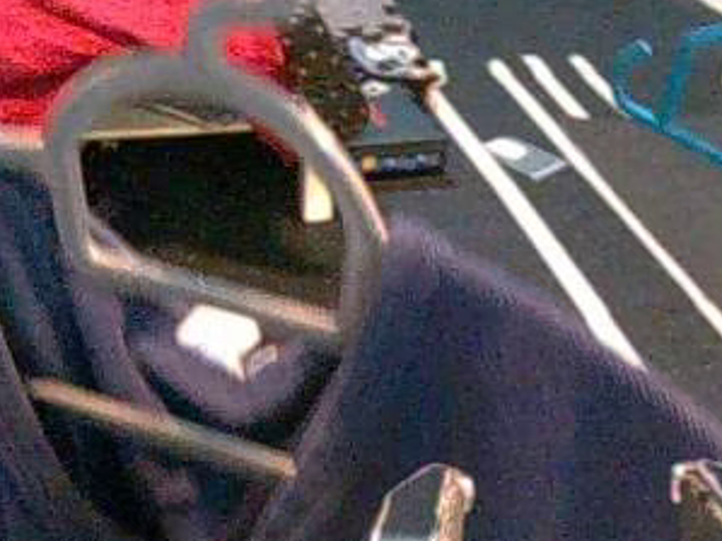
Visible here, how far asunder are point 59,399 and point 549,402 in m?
0.128

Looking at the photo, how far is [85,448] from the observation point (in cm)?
27.4

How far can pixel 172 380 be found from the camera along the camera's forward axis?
0.858ft

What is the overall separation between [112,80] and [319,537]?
123 millimetres

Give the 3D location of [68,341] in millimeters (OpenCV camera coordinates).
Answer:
(-73, 19, 263)

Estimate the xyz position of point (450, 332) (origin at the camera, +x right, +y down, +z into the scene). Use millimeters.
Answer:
(20, 14, 217)

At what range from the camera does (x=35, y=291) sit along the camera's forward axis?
257 millimetres

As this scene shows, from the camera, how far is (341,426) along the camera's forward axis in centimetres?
23.6

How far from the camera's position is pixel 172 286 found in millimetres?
244

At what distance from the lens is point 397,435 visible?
0.769 feet

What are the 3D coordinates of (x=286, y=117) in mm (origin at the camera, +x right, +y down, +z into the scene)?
(-14, -31, 203)

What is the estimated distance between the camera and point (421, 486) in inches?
3.97

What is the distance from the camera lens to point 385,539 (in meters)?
0.092

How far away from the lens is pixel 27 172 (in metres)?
0.240
